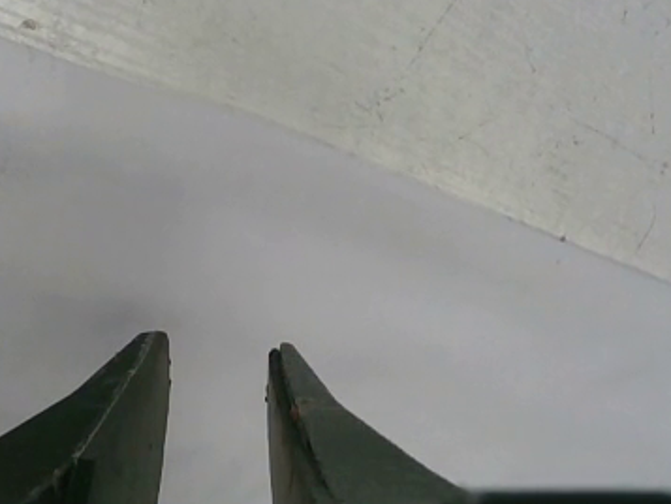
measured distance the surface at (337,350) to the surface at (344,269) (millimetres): 27
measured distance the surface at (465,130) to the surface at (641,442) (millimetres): 168
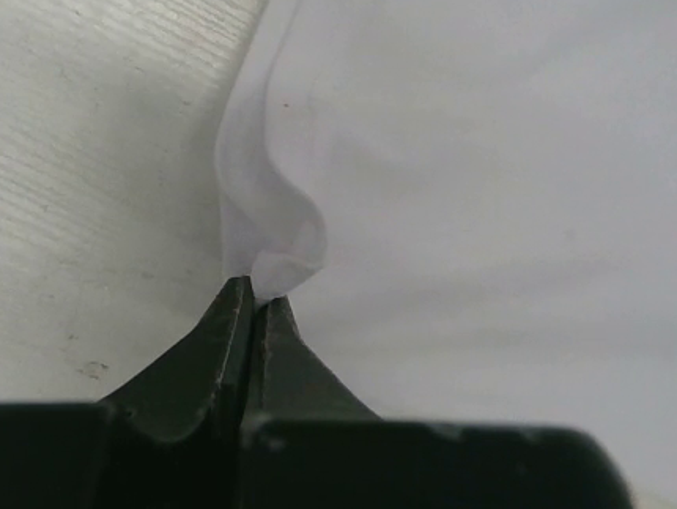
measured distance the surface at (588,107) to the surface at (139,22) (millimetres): 147
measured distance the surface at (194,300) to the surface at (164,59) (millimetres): 73
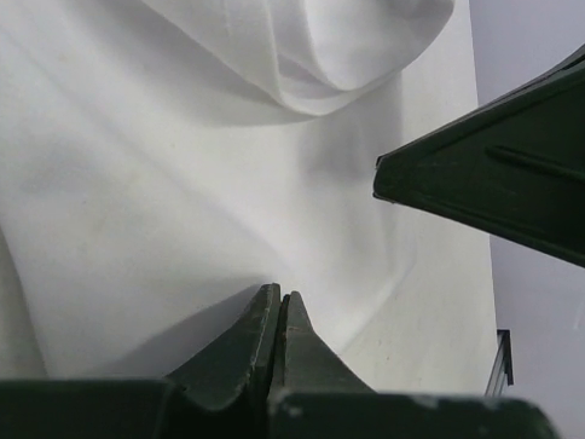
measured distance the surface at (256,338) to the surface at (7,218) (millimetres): 56
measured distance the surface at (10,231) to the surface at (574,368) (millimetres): 807
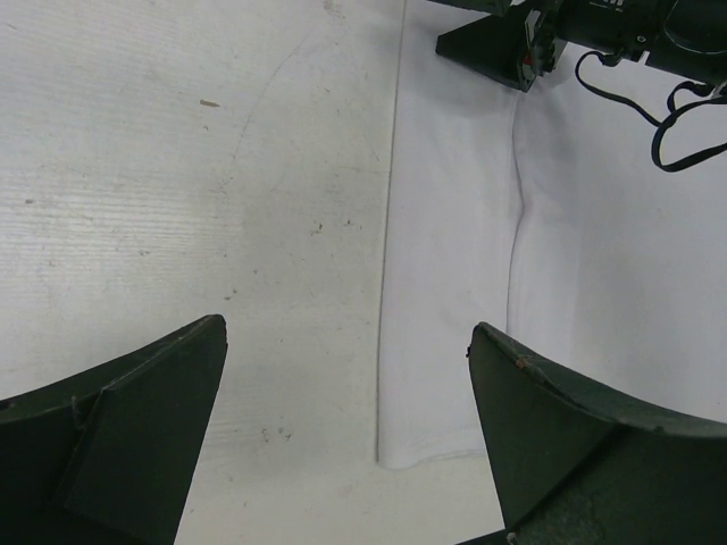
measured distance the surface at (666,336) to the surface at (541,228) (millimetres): 245
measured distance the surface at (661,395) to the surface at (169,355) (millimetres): 597
